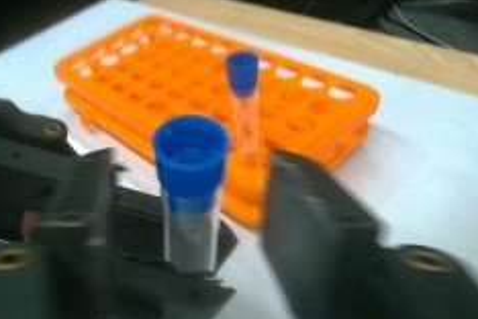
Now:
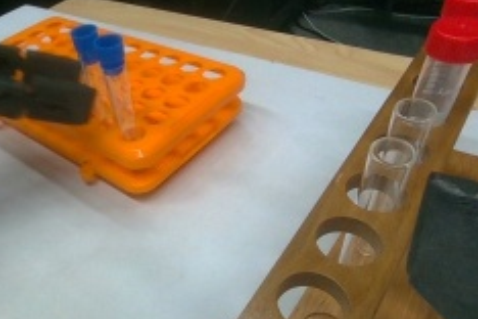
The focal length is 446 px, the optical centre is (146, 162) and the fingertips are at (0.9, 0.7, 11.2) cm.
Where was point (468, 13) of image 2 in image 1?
out of view
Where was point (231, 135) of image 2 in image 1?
[354, 162]
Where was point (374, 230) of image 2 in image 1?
out of view
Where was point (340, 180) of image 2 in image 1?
out of view
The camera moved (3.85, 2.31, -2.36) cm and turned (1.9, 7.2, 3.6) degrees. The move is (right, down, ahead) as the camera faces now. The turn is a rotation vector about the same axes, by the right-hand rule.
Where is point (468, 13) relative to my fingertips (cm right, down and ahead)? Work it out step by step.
Match in image 1: out of view, so can't triangulate
Depth ≈ 19.1 cm
Right of the camera ≈ 14.0 cm
Down from the camera ≈ -6.5 cm
From the fingertips = (right, down, depth) − fingertips = (14.0, -6.5, 19.1) − (0.9, 0.7, 11.2) = (13.1, -7.2, 7.9) cm
Between the fingers? no
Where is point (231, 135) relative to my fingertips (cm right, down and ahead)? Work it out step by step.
Match in image 1: (354, 162)
Lens distortion: small
Corrected for the turn = (354, 162) rotated by (-1.9, -7.2, -3.6) degrees = (289, 166)
Parallax in x = 289 − 231 = 58 px
Pixels from centre = 289 − 146 = 143 px
Depth = (focal length × move right − pixels from centre × move ahead) ÷ parallax = (446 × 3.85 − 143 × (-2.36)) ÷ 58 = (1717.1 − (-337.48)) ÷ 58 = 2054.58 ÷ 58 = 35.4 cm
Right of the camera = (x − centre x) × depth ÷ focal length = (231 − 146) × 35.4 ÷ 446 = 6.7 cm
Down from the camera = (y − centre y) × depth ÷ focal length = (135 − 162) × 35.4 ÷ 446 = -2.1 cm
From the fingertips = (right, down, depth) − fingertips = (6.7, -2.1, 35.4) − (0.9, 0.7, 11.2) = (5.8, -2.8, 24.2) cm
Between the fingers? no
